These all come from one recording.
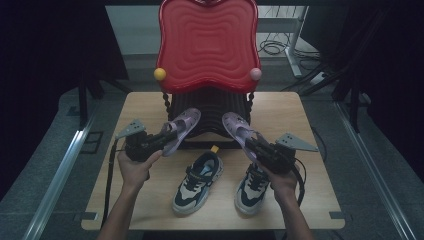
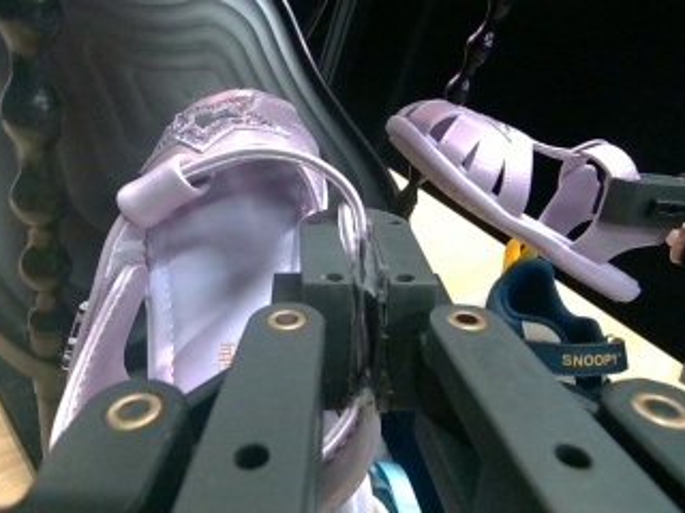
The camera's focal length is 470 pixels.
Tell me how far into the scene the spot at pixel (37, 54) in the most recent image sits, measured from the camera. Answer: The spot at pixel (37, 54) in the most recent image sits 11.5 centimetres from the camera.
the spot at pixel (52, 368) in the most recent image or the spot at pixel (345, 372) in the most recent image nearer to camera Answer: Between the spot at pixel (345, 372) in the most recent image and the spot at pixel (52, 368) in the most recent image, the nearer to the camera turns out to be the spot at pixel (345, 372) in the most recent image.
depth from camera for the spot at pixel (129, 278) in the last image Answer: The depth of the spot at pixel (129, 278) in the last image is 11.9 centimetres.
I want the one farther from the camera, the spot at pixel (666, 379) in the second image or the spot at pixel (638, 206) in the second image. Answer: Between the spot at pixel (638, 206) in the second image and the spot at pixel (666, 379) in the second image, the one that lies farther from the camera is the spot at pixel (666, 379) in the second image.
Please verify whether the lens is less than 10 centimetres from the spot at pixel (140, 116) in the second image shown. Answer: No
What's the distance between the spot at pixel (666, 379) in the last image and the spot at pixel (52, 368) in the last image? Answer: As the crow flies, the spot at pixel (666, 379) in the last image to the spot at pixel (52, 368) in the last image is 54.5 centimetres.
